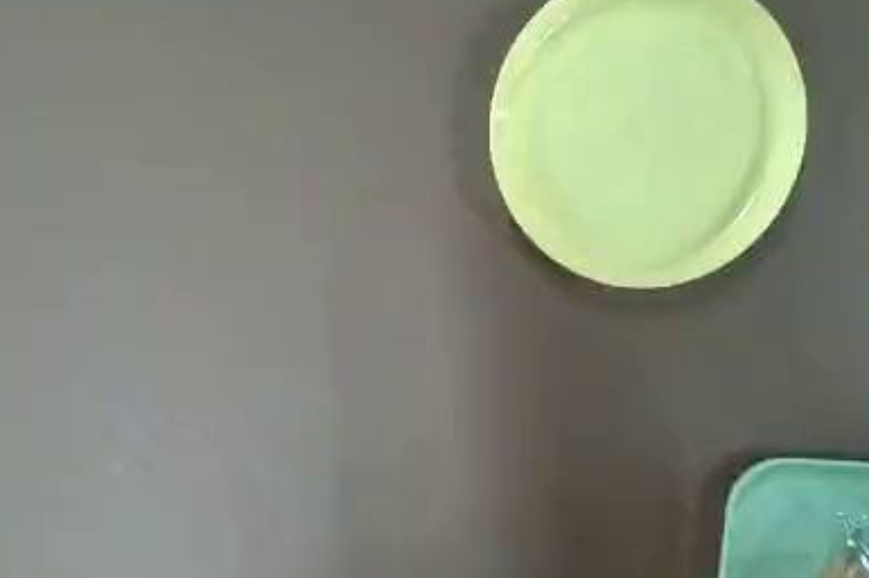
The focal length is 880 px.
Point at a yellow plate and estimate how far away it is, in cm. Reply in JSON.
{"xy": [648, 109], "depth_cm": 52.3}
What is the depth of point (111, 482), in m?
0.563
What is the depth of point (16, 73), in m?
0.531
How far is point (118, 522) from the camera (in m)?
0.566
